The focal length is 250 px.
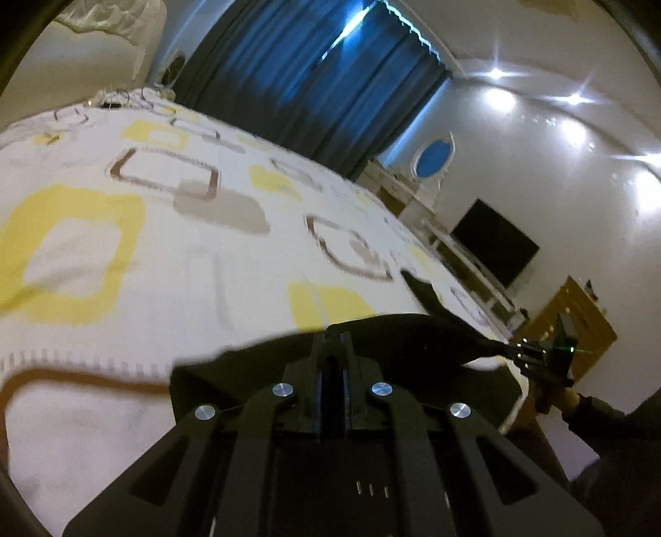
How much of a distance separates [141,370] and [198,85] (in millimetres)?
2934

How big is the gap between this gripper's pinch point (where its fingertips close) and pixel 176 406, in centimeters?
13.6

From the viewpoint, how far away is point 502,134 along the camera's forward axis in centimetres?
212.6

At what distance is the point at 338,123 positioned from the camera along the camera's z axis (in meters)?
2.77

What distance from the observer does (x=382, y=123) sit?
116.69 inches

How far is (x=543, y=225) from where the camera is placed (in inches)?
67.90

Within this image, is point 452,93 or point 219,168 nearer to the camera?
point 219,168

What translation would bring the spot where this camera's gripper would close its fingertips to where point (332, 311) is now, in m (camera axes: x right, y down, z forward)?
(0.001, 0.019, 0.262)

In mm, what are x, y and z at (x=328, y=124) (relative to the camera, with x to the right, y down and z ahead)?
(-38, -1885, 2735)

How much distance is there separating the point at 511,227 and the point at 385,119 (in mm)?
2207

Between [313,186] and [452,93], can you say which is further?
[452,93]

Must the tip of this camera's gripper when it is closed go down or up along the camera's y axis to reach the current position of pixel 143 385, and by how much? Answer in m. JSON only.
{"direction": "down", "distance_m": 0.050}

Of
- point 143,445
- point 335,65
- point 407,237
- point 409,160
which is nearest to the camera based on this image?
point 143,445

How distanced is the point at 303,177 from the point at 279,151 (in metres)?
0.39

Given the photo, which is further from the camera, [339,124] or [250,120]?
[339,124]

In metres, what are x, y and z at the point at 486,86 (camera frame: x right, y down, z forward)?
(2.155, -2.645, 2.268)

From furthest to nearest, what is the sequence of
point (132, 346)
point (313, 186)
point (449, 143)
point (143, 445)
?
point (449, 143) > point (313, 186) > point (132, 346) > point (143, 445)

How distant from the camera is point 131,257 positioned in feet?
0.74

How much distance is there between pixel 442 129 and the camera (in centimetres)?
281.9

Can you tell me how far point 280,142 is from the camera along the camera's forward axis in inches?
104.90

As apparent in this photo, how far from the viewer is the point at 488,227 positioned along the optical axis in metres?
2.04

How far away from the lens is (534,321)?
1399 mm

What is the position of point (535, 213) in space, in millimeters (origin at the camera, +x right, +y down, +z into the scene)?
(1955, -606, 1804)

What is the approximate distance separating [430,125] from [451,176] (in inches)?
40.79

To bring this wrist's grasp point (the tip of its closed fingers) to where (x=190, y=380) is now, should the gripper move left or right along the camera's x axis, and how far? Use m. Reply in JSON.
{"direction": "left", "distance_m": 0.114}

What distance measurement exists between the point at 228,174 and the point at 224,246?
335mm

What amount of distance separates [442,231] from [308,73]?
7.672ft
